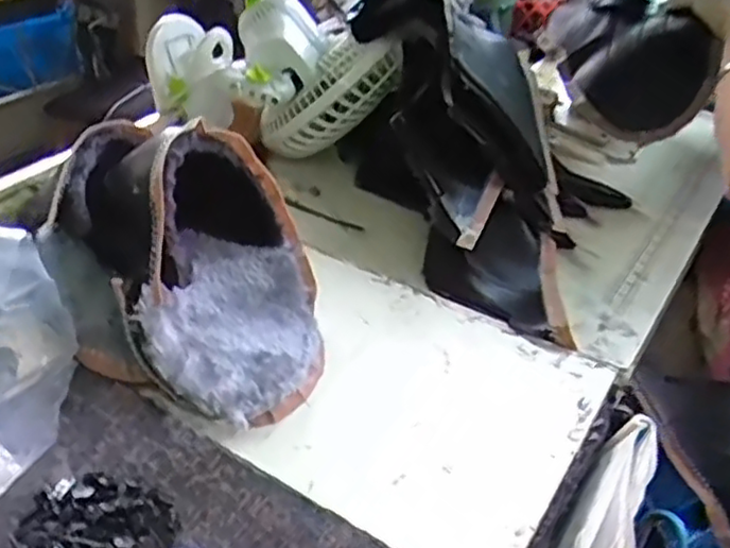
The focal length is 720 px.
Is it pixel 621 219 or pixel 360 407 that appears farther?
pixel 621 219

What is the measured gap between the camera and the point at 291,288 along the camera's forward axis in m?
0.63

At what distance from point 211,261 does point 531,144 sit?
0.36 meters

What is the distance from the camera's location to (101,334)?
0.56 m

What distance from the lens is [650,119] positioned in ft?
3.12

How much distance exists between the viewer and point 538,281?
0.71 meters

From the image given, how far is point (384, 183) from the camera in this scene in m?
0.93

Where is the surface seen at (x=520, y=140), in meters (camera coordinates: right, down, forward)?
(0.163, -0.140, 0.766)

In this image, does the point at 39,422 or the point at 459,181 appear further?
the point at 459,181

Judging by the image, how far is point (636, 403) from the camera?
0.79 m

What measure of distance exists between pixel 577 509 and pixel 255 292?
0.31 m

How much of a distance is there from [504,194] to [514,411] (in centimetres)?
27.9

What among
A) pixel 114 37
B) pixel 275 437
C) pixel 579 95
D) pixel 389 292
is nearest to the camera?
pixel 275 437

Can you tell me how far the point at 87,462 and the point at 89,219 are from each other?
20.0 centimetres

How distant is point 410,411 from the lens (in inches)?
22.25

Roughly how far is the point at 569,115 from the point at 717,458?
1.808ft

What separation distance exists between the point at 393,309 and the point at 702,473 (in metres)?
0.41

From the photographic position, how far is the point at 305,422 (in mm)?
551

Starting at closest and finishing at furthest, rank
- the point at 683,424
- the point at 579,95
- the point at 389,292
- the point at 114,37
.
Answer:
1. the point at 389,292
2. the point at 683,424
3. the point at 579,95
4. the point at 114,37

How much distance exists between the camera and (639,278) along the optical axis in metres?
0.76

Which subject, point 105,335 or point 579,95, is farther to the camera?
point 579,95

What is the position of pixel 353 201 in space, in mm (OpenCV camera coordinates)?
(-14, -87, 870)

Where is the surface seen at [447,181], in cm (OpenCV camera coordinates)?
(8.5, -9.6, 74.8)
